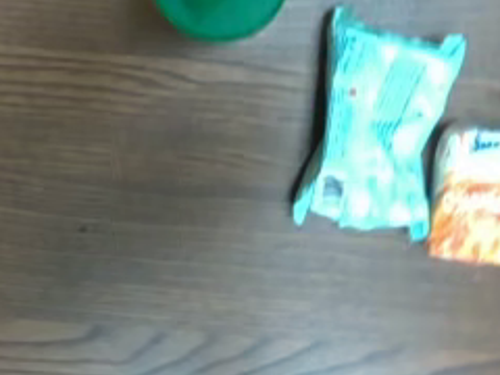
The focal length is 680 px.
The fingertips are 301 mm off the work surface.
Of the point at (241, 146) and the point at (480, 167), the point at (241, 146) is lower.
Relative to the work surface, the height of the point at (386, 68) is 34 mm.
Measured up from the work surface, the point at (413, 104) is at 28 mm.
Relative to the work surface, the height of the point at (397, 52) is 37 mm.
